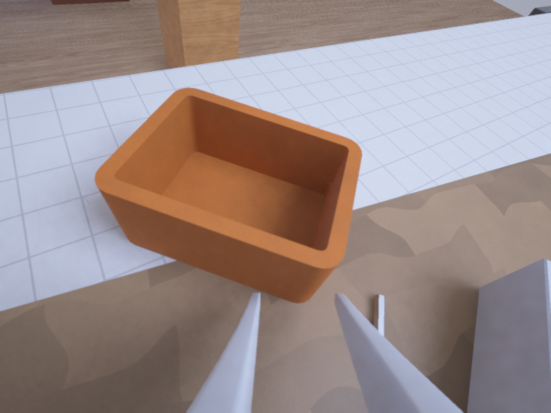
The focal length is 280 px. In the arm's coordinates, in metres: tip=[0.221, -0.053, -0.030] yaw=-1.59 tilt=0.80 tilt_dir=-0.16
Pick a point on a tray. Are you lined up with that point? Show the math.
Tray: at (237, 185)
Where the gripper would land if lowered straight down: (286, 314)
Error right in the image ~ -0.030 m
Error up in the image ~ 0.077 m
Image right, in the arm's axes = (cos(yaw), sin(yaw)) = (cos(-1.59), sin(-1.59)) = (-0.019, -1.000)
Image up, in the arm's axes = (-sin(yaw), cos(yaw)) = (1.000, -0.019)
Move = error right * image right + error up * image up = -0.030 * (-0.019, -1.000) + 0.077 * (1.000, -0.019) = (0.078, 0.029) m
Target = tip + move = (0.221, -0.053) + (0.078, 0.029) = (0.299, -0.024) m
Distance to move = sqrt(0.078**2 + 0.029**2) = 0.083 m
Lined up (within 0.02 m)? 0.083 >= 0.02, so no
